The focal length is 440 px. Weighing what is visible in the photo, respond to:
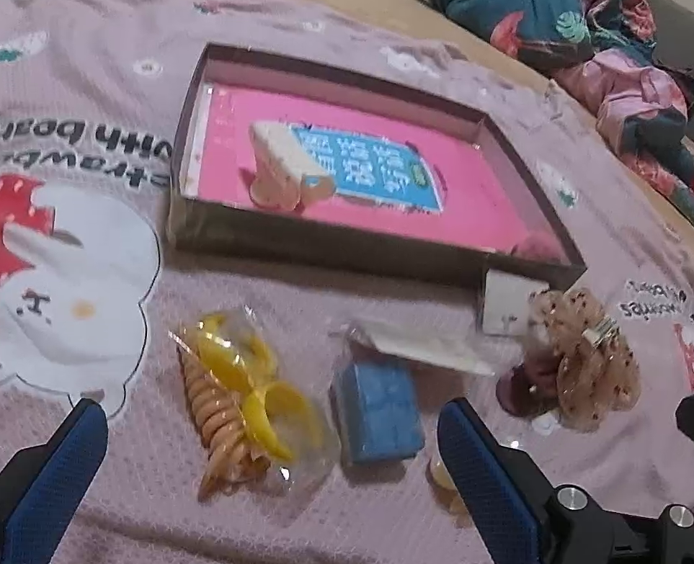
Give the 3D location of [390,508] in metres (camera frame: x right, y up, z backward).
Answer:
(0.022, -0.098, -0.175)

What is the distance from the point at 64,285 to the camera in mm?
182

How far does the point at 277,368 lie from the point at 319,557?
81mm

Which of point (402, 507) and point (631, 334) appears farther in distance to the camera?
point (631, 334)

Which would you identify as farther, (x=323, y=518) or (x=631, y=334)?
(x=631, y=334)

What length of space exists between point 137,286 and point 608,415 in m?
0.31

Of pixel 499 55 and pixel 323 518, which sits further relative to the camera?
pixel 499 55

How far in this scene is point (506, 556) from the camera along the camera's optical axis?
2.84 inches

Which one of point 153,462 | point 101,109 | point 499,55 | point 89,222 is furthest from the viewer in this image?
point 499,55

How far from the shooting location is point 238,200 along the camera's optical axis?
275 millimetres

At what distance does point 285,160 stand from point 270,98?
160mm

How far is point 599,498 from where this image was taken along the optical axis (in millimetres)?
210

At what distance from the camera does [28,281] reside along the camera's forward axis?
6.82 inches

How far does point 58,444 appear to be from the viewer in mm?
76

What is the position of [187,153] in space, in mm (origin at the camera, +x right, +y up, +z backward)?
(-103, 87, -272)

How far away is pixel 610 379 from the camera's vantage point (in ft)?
0.80

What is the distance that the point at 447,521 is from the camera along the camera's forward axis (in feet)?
0.59

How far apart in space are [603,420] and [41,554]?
1.012 feet

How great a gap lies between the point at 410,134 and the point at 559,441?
31.1 centimetres

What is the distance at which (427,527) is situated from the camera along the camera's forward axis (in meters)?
0.17

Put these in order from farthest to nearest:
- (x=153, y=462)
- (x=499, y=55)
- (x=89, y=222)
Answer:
1. (x=499, y=55)
2. (x=89, y=222)
3. (x=153, y=462)

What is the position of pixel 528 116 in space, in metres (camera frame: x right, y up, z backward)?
(0.280, 0.244, -0.596)

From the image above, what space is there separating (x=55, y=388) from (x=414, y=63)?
0.60m
